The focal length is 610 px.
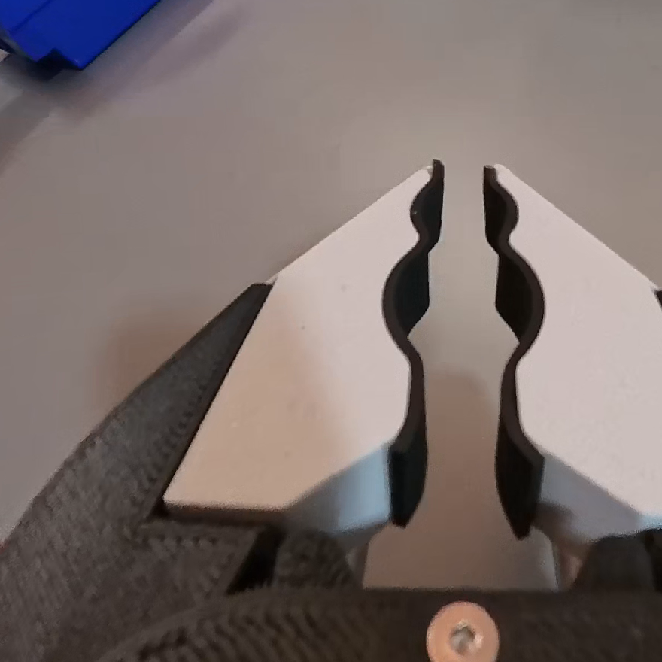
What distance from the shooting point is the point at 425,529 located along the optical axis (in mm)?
179

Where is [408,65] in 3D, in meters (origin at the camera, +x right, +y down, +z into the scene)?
(0.038, -0.136, 0.290)

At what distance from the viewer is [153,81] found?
1.410 ft

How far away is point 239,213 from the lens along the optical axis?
11.82 inches

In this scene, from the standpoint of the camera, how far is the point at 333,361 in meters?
0.085

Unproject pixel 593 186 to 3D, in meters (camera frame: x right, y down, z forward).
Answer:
(0.093, -0.051, 0.197)

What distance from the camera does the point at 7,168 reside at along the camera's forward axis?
47.1 cm

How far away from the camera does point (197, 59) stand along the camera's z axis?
41.6 centimetres

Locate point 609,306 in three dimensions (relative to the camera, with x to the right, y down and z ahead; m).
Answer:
(0.041, -0.004, 0.084)

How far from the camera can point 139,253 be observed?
32.8 centimetres

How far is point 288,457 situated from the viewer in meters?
0.075

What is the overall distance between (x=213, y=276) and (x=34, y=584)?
0.734 feet

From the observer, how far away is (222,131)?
348 millimetres
